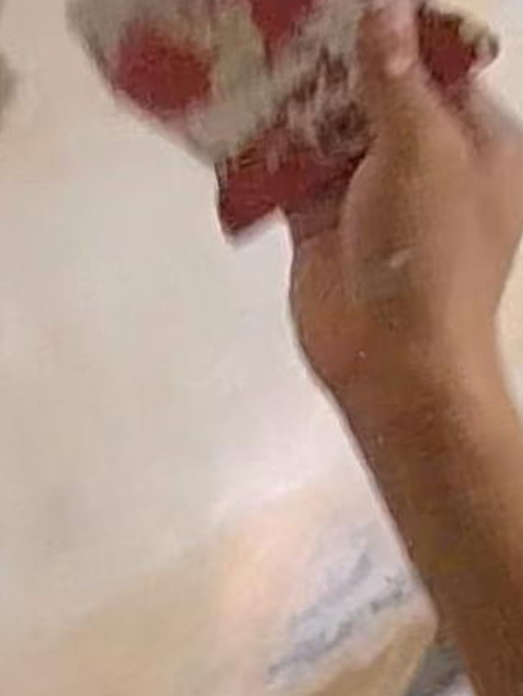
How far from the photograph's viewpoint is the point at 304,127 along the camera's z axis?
343 mm

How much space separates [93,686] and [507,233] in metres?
0.61

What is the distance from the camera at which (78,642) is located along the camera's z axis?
730mm

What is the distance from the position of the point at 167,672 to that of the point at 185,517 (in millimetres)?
238

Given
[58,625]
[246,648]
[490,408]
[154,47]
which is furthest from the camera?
[246,648]

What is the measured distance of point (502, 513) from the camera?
1.058 ft

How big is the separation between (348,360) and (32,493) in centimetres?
32.4

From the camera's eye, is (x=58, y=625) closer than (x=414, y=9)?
No

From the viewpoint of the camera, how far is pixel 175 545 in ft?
2.37

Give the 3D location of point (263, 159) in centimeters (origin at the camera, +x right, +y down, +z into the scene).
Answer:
(0.0, -6.4, 34.9)

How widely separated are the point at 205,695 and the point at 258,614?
0.11 meters

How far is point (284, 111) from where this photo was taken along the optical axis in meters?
0.34

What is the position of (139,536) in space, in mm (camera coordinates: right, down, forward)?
(-85, 132, 687)

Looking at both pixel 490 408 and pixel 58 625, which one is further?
pixel 58 625

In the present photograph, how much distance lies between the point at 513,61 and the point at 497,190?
686mm

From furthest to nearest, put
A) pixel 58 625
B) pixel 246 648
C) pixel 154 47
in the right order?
pixel 246 648, pixel 58 625, pixel 154 47

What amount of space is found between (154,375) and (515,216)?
30.2 centimetres

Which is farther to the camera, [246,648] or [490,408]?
[246,648]

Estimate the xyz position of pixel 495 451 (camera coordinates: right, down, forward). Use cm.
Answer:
(7.1, 3.2, 31.7)

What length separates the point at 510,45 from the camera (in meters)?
0.94

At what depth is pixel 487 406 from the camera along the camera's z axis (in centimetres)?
31.0

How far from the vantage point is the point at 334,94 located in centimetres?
33.9

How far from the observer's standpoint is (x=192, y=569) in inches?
30.11
